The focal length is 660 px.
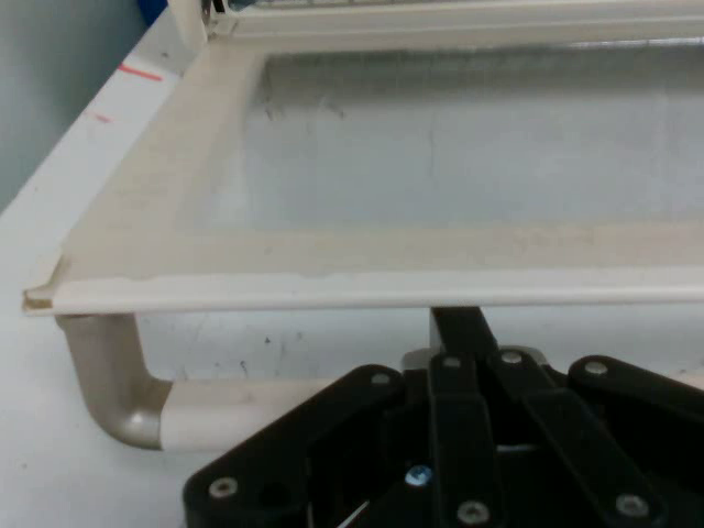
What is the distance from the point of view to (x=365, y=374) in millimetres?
143

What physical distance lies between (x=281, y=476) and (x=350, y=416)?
0.070 feet

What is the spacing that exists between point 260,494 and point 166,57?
0.38 metres

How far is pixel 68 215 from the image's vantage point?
34.8cm

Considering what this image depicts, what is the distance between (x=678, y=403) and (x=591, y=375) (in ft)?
0.06

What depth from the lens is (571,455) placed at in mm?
104

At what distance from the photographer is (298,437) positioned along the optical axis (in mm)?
121

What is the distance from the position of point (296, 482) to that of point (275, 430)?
1.6 centimetres

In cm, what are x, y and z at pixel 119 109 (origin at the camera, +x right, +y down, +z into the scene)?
(-13.9, -9.2, 39.9)

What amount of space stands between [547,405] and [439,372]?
0.03 meters

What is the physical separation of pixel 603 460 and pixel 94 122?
1.203 ft

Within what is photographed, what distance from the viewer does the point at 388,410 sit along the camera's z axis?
0.13 meters

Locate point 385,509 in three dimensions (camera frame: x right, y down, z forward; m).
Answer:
(0.005, 0.039, 0.105)

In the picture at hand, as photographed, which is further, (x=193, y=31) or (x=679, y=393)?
(x=193, y=31)

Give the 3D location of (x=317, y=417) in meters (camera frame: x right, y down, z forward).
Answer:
(-0.007, 0.029, 0.126)

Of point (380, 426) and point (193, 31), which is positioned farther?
point (193, 31)

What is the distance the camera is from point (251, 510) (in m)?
0.10

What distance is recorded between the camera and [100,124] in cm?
39.2

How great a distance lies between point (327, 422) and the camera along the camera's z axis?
0.12 m

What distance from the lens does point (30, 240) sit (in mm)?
338
